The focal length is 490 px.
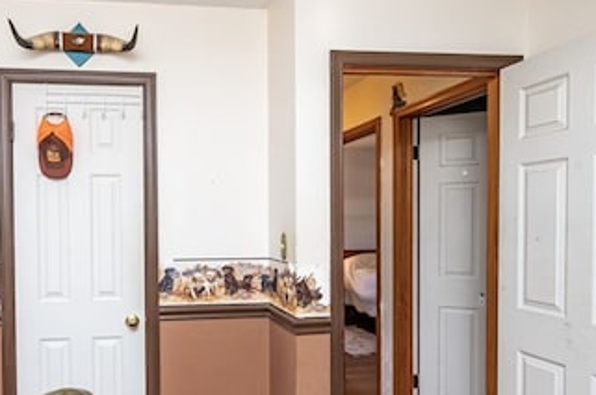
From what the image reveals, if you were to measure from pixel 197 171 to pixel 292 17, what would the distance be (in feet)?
2.71

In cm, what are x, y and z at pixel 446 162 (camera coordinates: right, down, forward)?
(87, -22, 338)

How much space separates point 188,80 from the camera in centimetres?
235

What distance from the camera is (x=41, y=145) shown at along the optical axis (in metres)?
2.06

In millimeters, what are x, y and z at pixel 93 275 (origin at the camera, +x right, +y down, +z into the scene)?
(-1006, 384, 2238)

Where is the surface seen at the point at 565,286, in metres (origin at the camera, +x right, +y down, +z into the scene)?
(0.94, 0.33, 2.11)

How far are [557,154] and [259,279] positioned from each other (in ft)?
4.35

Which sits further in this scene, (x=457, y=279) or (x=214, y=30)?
(x=457, y=279)

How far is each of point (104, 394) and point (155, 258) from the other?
723 millimetres

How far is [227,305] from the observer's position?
2.40m

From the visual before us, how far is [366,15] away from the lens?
7.39 ft

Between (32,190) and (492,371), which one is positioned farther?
(492,371)

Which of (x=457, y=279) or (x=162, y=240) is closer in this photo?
(x=162, y=240)

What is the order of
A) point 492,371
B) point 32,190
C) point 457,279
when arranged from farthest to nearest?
1. point 457,279
2. point 492,371
3. point 32,190

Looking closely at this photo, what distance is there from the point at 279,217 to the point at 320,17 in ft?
2.97

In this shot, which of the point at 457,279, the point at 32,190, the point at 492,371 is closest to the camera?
the point at 32,190

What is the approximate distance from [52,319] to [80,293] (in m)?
0.18

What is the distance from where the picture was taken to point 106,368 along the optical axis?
7.42 ft

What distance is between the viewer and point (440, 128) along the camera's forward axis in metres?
3.40

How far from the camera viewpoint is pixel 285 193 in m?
2.28

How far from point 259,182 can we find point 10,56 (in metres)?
1.35

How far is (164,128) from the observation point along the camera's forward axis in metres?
2.31

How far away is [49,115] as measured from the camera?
2.11 m
